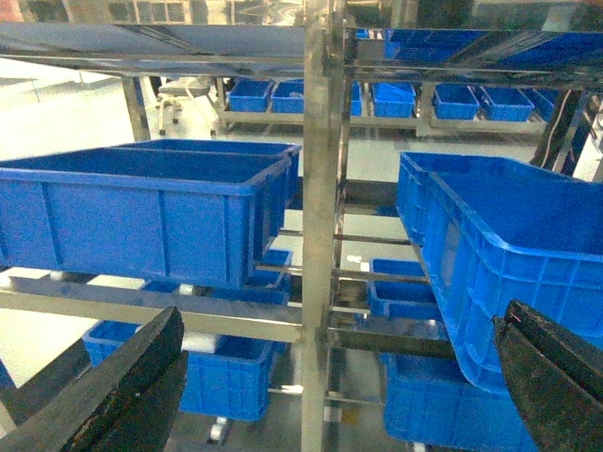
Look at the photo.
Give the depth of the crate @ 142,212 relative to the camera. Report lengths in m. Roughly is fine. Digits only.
0.56
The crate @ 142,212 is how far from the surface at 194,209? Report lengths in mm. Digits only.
82
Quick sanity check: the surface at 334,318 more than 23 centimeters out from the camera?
Yes
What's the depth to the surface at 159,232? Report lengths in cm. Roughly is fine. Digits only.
57
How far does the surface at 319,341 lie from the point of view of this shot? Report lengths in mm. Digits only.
551
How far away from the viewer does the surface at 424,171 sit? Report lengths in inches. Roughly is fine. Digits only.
31
